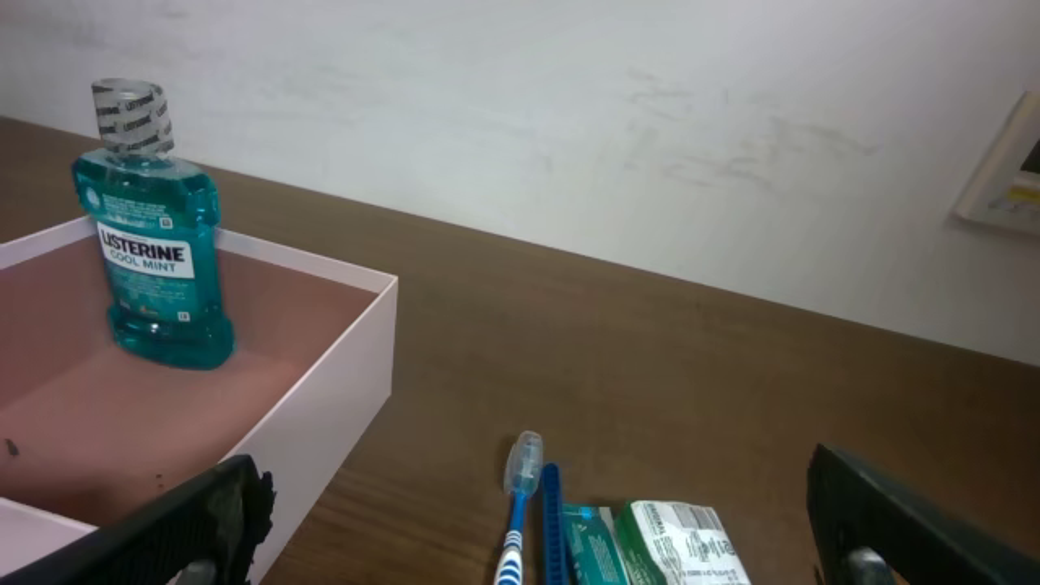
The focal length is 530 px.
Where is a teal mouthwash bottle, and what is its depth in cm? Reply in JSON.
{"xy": [147, 192], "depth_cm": 28.4}
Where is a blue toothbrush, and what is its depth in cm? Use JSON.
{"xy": [525, 455], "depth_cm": 30.9}
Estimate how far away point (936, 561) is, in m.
0.064
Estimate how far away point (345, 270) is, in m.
0.320
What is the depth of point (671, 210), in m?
0.588
